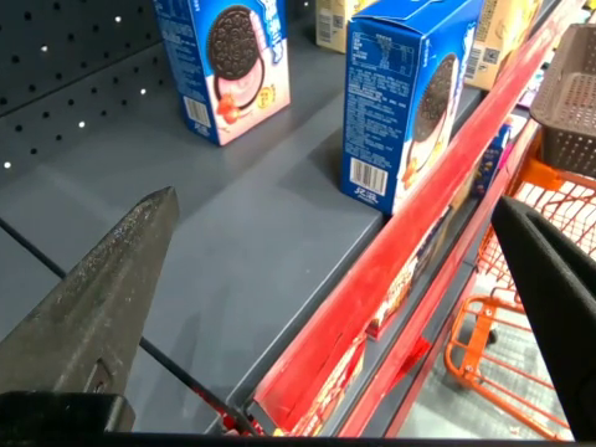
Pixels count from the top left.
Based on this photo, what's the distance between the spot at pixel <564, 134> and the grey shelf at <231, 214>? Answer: 16.9 inches
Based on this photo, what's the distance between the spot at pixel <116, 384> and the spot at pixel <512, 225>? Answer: 4.3 inches
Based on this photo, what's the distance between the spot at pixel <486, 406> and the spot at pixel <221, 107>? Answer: 41.1 inches
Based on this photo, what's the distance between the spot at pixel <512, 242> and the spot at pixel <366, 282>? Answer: 6.6 inches
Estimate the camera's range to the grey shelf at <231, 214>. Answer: 11.7 inches
